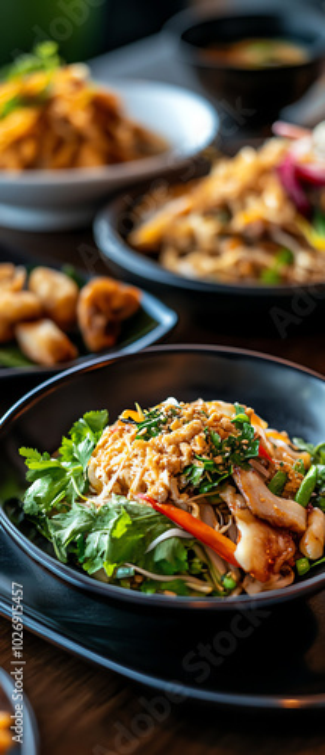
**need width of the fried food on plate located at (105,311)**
0.03 meters.

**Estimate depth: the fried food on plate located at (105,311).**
0.74 meters.

